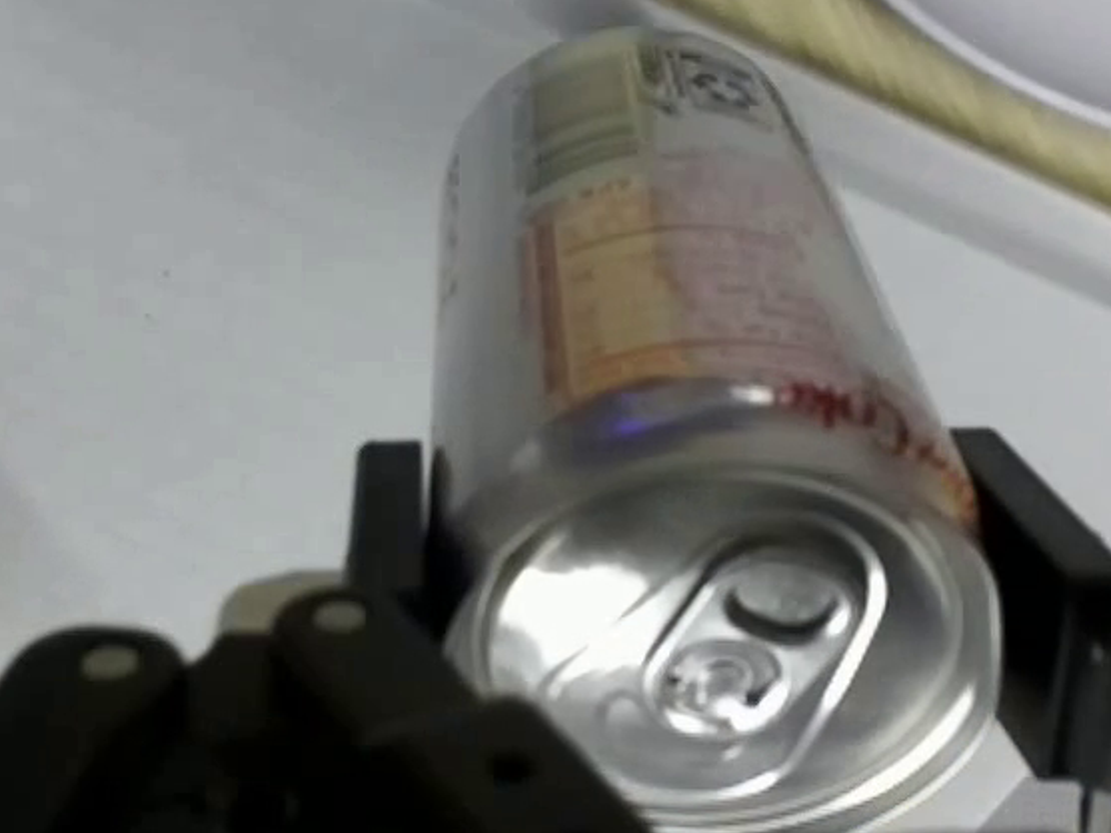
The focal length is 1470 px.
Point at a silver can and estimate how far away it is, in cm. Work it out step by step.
Pixel: (704, 494)
Edges: (437, 460), (938, 417)
Size in the image = sqrt((938 - 437)^2 + (460 - 417)^2) = 503 px
Real size: about 5.0 cm
Depth = focal length * real size / size in the image = 1470 * 5.0 / 503 = 14.6 cm
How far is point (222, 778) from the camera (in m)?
0.12
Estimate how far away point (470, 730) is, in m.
0.10
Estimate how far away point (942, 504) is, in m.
0.14
